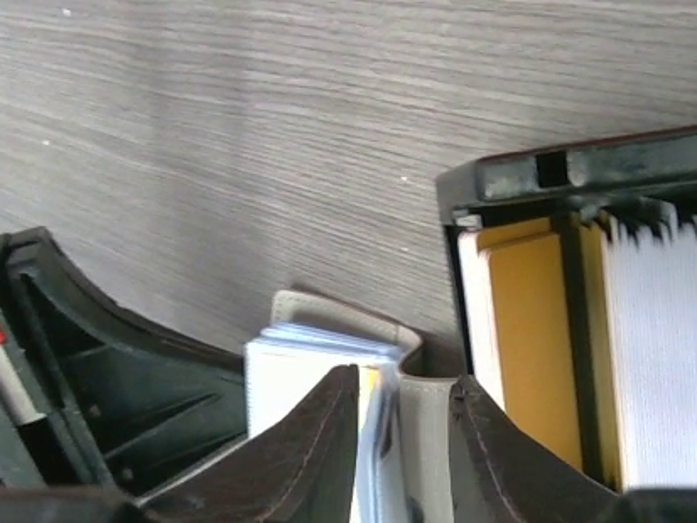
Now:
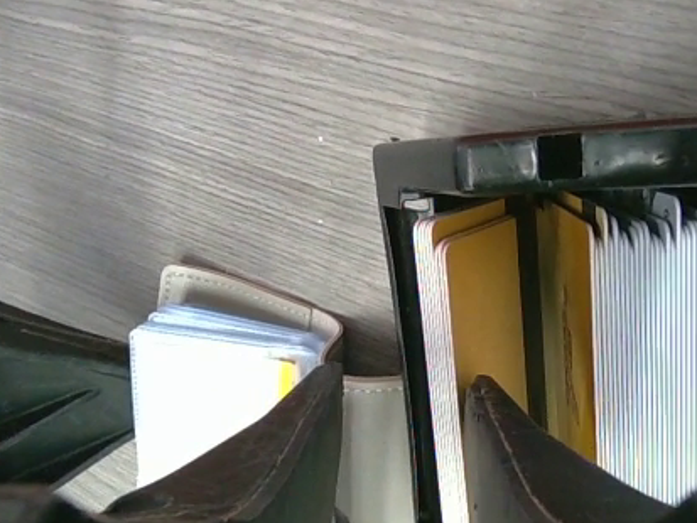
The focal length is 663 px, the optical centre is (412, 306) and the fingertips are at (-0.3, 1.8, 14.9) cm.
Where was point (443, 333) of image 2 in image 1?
[488, 334]
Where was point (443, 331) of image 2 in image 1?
[488, 332]
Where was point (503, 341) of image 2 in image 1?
[550, 343]
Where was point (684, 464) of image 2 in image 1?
[693, 447]
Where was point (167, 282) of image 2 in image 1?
[278, 305]
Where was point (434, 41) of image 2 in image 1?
[495, 91]
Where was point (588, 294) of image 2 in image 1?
[605, 293]
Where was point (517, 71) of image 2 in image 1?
[565, 112]
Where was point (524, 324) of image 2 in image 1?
[570, 328]
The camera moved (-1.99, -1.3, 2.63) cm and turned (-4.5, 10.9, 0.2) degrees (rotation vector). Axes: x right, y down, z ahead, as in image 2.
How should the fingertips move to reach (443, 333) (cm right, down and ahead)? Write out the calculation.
Match in image 1: (488, 334)
Lens distortion: small
Corrected for the turn = (488, 334) rotated by (4.5, -10.9, -0.2) degrees = (361, 282)
Disparity in x = 361 − 443 = -82 px
Pixels from centre = 361 − 412 = -51 px
Depth = (focal length × move right − pixels from centre × move ahead) / disparity = (663 × (-1.99) − (-51) × 2.63) / (-82) = (-1319.37 − (-134.13)) / (-82) = -1185.24 / (-82) = 14.5 cm
Right of the camera = (x − centre x) × depth / focal length = (443 − 412) × 14.5 / 663 = 0.7 cm
Down from the camera = (y − centre y) × depth / focal length = (333 − 306) × 14.5 / 663 = 0.6 cm
Offset = (right, down, depth) − fingertips = (0.7, 0.6, 14.5) − (-0.3, 1.8, 14.9) = (1.0, -1.2, -0.4) cm
Would the fingertips close on that exact spot? maybe
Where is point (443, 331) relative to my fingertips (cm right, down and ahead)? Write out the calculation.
Match in image 1: (488, 332)
Lens distortion: small
Corrected for the turn = (488, 332) rotated by (4.5, -10.9, -0.2) degrees = (361, 280)
Disparity in x = 361 − 443 = -82 px
Pixels from centre = 361 − 412 = -51 px
Depth = (focal length × move right − pixels from centre × move ahead) / disparity = (663 × (-1.99) − (-51) × 2.63) / (-82) = (-1319.37 − (-134.13)) / (-82) = -1185.24 / (-82) = 14.5 cm
Right of the camera = (x − centre x) × depth / focal length = (443 − 412) × 14.5 / 663 = 0.7 cm
Down from the camera = (y − centre y) × depth / focal length = (331 − 306) × 14.5 / 663 = 0.5 cm
Offset = (right, down, depth) − fingertips = (0.7, 0.5, 14.5) − (-0.3, 1.8, 14.9) = (1.0, -1.3, -0.4) cm
Would the fingertips close on that exact spot? maybe
